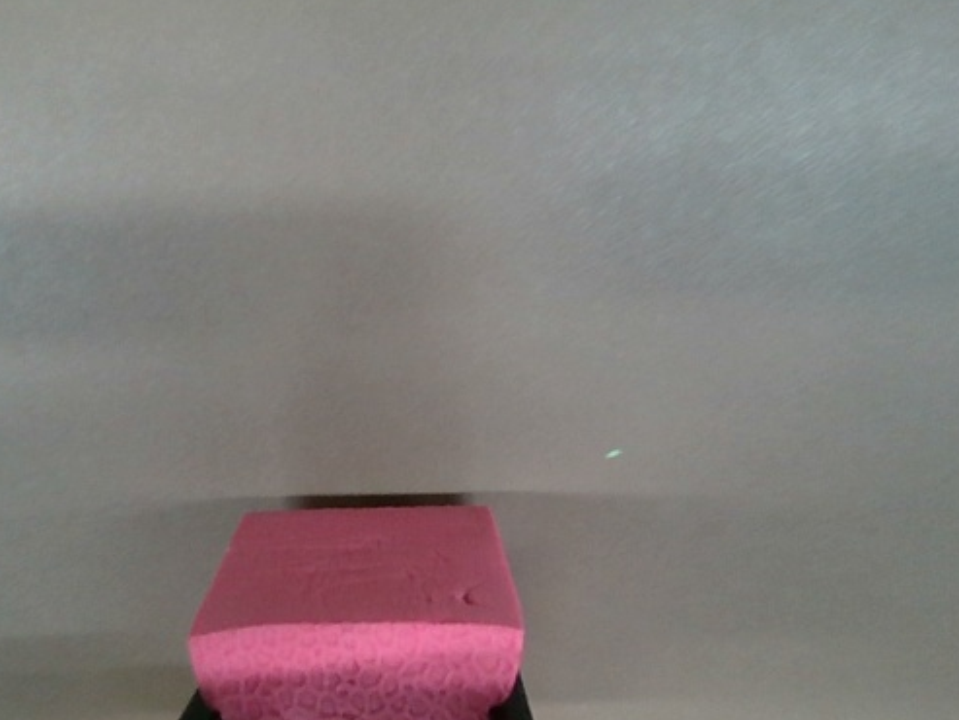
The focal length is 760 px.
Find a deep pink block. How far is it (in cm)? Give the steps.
Position in the image: (355, 647)
Edge pixels: (203, 693), (506, 693)
Apparent size = 506 - 203 = 303 px
Actual size ≈ 5.3 cm
Depth = focal length · actual size / apparent size = 760 · 5.3 / 303 = 13.3 cm
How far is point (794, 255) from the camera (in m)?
0.178
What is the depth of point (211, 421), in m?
0.193
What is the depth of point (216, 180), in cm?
17.7
